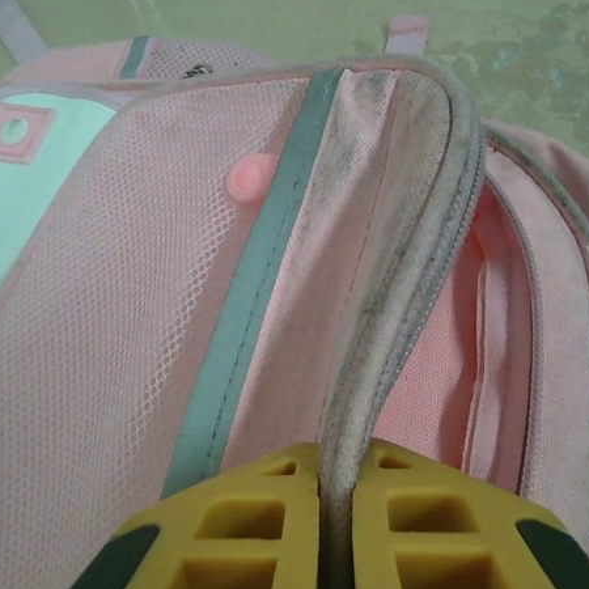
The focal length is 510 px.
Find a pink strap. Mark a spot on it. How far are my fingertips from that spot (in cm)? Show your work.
Where the fingertips would meet: pixel (339, 468), depth ≈ 9.3 cm
Pink strap: pixel (407, 29), depth ≈ 35.2 cm
Forward = object depth − fingertip depth = 35.2 − 9.3 = 25.9 cm
Right of the fingertips ≈ 5.2 cm
Down from the fingertips ≈ -20.6 cm
Total distance = √(forward² + right² + down²) = √(25.9² + 5.2² + (-20.6)²) = 33.5 cm
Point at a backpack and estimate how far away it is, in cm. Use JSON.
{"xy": [207, 258], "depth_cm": 13.5}
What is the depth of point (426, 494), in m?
0.072
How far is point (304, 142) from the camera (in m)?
0.134
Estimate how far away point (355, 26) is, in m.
0.359
